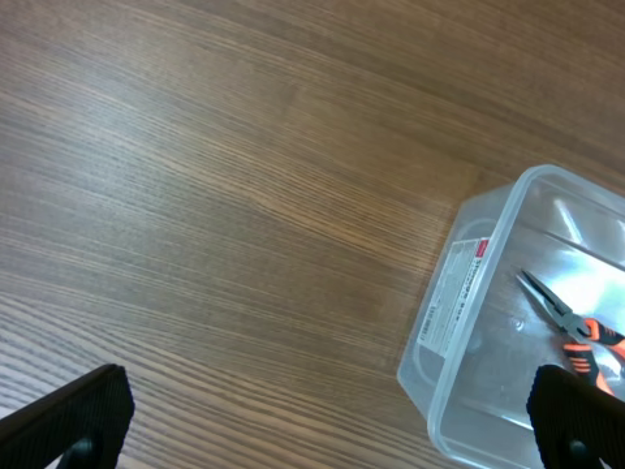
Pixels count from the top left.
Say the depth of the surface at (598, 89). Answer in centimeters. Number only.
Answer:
36.2
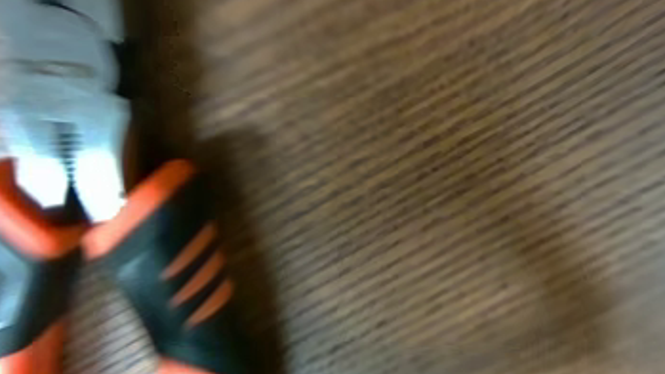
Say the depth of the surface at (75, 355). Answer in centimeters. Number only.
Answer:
12.1
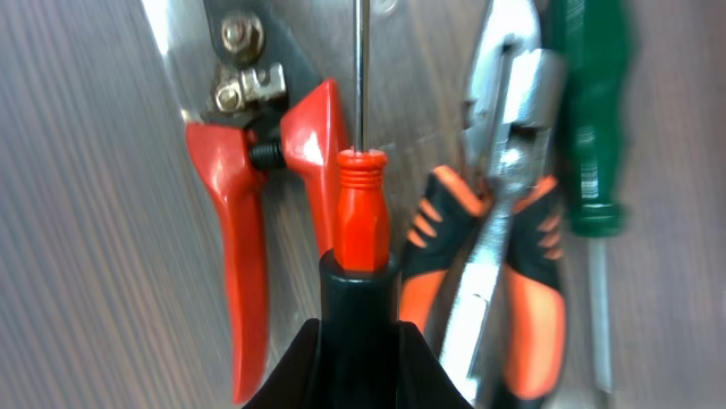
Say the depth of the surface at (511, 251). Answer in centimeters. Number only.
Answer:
10.0
